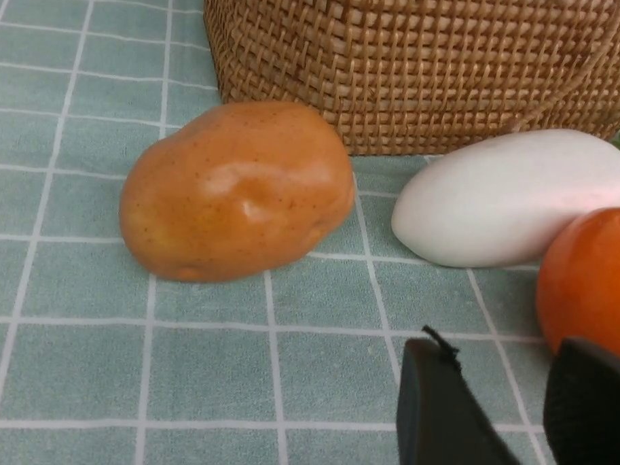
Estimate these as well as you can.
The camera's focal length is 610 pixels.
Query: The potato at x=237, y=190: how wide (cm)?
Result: About 9.1 cm.
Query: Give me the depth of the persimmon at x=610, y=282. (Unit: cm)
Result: About 21.3 cm.
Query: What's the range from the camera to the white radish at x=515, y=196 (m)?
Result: About 0.260 m.
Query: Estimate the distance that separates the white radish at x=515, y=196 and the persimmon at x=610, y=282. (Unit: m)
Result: About 0.058 m.
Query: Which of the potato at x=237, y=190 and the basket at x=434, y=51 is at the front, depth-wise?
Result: The potato.
